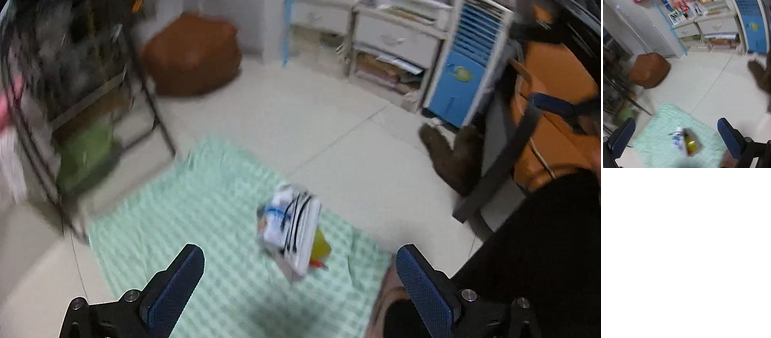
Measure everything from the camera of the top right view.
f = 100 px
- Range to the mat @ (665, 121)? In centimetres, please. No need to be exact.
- Depth: 73 centimetres.
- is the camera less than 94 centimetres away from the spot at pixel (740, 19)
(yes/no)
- Yes
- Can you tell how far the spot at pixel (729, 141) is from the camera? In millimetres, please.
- Its depth is about 83 millimetres.
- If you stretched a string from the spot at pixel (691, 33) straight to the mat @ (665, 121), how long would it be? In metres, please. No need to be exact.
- 0.99 metres
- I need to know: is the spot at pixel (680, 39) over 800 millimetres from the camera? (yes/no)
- Yes
